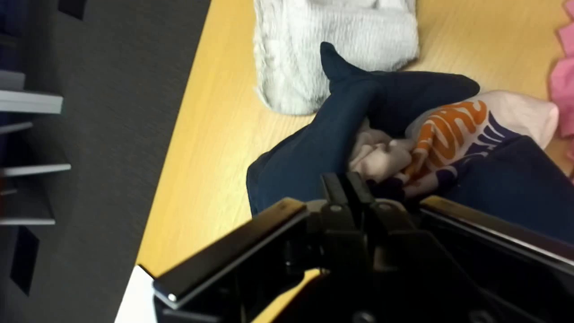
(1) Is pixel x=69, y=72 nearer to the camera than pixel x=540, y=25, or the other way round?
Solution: pixel x=540, y=25
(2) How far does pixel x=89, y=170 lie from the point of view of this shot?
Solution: 1.83 m
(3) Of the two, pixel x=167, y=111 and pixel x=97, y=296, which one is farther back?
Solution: pixel x=97, y=296
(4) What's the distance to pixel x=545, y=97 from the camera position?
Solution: 0.34 m
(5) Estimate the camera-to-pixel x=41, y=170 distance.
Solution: 1.82 m
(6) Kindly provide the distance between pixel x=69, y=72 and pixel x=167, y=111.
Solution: 0.78 m
